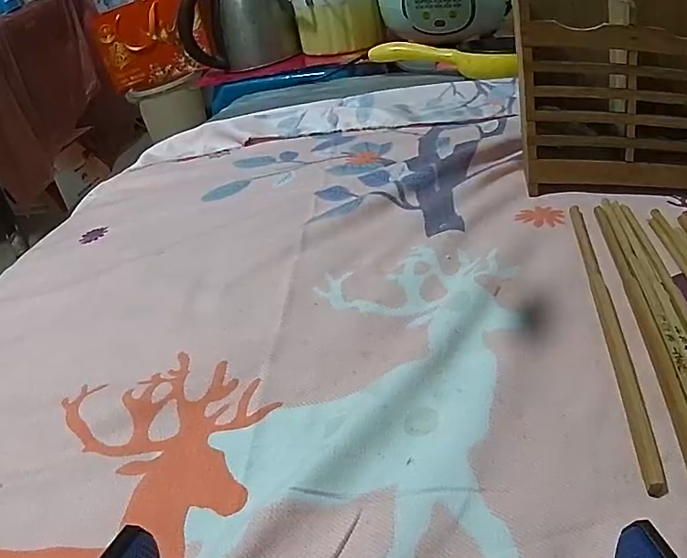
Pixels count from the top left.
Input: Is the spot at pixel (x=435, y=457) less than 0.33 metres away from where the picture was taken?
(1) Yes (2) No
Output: (1) Yes
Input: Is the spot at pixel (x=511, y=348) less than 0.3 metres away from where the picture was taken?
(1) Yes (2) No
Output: (1) Yes
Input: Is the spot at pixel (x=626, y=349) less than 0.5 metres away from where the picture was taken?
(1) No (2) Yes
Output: (2) Yes
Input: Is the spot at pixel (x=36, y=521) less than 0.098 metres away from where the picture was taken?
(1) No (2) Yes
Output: (1) No
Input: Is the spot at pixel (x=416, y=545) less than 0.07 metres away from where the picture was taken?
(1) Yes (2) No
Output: (2) No
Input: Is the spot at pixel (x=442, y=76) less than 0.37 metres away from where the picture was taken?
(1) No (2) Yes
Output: (1) No
